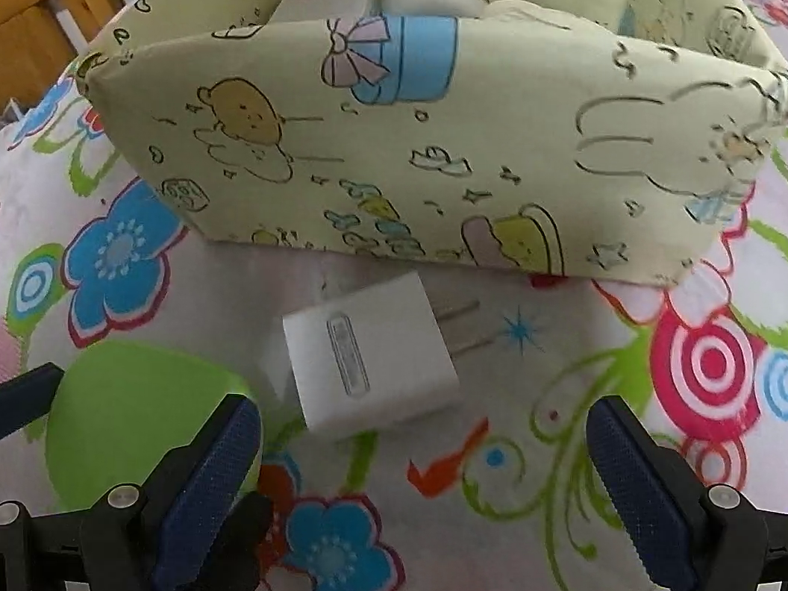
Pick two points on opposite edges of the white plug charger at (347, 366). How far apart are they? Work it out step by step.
True span ≈ 4.5 cm
Endpoints: (295, 386), (441, 333)
Apparent span = sqrt((441 - 295)^2 + (386 - 333)^2) = 155 px
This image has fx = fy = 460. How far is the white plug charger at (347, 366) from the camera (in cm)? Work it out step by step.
Depth = focal length * true span / apparent span = 460 * 4.5 / 155 = 13.4 cm
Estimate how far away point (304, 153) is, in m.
0.116
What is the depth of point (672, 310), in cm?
15.3
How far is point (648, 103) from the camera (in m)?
0.084
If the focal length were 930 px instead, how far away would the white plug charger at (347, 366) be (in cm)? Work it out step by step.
Depth = focal length * true span / apparent span = 930 * 4.5 / 155 = 27.0 cm
